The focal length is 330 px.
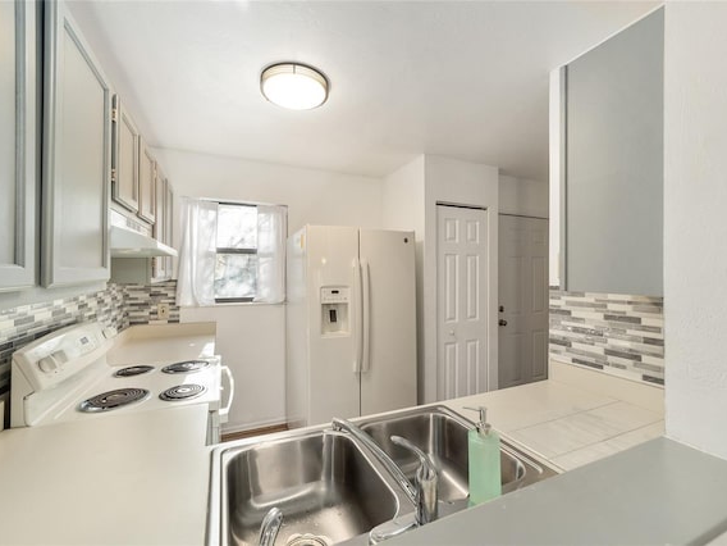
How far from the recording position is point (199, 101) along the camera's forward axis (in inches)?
76.0

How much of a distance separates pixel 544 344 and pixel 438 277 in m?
1.65

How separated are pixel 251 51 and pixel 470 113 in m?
1.33

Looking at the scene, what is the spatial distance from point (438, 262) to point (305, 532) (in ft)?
7.17

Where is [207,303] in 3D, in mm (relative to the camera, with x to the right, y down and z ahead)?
(-1320, 254, 2773)

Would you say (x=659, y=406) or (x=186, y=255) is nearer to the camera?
(x=659, y=406)

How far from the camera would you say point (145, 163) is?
1.82 meters

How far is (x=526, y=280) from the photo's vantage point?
346cm

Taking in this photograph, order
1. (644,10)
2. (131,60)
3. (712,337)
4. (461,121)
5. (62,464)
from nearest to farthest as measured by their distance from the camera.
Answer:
1. (712,337)
2. (62,464)
3. (644,10)
4. (131,60)
5. (461,121)

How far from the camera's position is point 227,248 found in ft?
9.56

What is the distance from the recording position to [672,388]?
1.83 ft

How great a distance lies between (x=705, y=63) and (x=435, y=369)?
251 centimetres

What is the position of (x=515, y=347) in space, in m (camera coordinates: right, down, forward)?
(1.57, 0.77, 3.40)

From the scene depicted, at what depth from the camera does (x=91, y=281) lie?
1.03 meters

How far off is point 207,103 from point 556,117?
1908mm

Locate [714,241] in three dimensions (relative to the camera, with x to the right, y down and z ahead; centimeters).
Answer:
(53, -5, 50)

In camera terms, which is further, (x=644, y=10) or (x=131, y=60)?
(x=131, y=60)

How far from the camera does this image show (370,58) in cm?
155

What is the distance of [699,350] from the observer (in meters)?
0.52

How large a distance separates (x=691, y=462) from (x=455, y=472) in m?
0.85

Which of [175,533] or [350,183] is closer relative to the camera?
[175,533]

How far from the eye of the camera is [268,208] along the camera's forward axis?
9.71 ft

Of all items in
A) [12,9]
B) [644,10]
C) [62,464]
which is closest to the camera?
[12,9]
